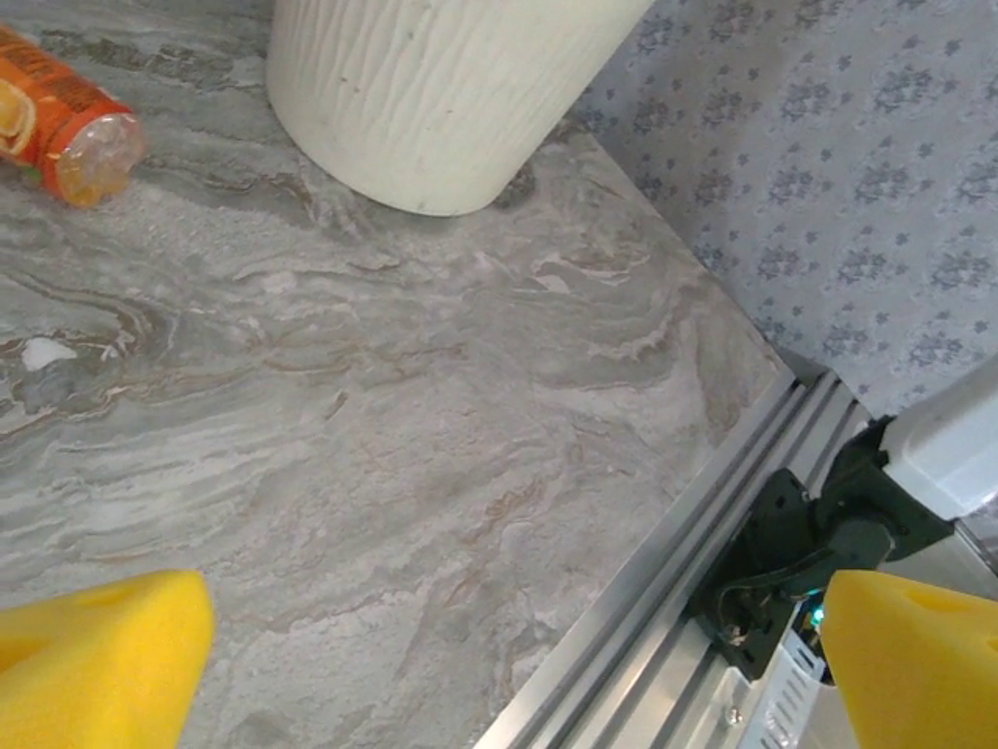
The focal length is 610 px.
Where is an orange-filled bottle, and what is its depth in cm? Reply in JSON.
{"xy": [64, 128], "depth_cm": 30.5}
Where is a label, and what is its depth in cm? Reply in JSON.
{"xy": [50, 102], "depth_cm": 30.5}
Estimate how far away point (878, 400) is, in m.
0.69
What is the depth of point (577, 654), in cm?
37.1
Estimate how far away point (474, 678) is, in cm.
33.2
